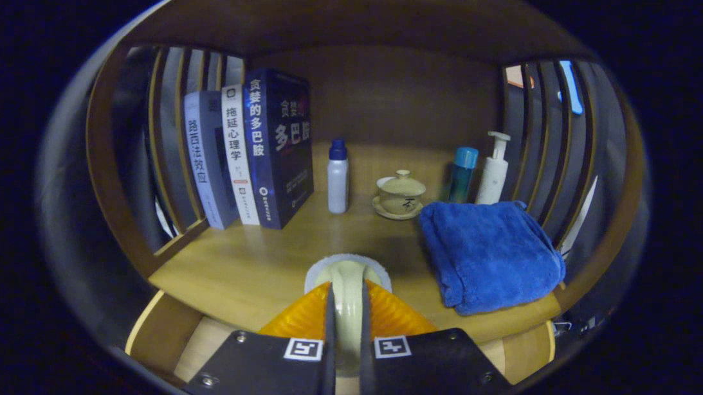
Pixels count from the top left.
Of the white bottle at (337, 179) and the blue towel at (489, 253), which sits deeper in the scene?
The white bottle is more distant.

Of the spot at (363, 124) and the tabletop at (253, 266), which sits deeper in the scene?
The spot at (363, 124) is more distant.

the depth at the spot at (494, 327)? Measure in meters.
0.132 meters, roughly.

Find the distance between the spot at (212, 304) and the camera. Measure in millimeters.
Around 159 millimeters.

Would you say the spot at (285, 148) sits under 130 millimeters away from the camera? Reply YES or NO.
NO.

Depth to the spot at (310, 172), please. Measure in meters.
About 0.413 meters.

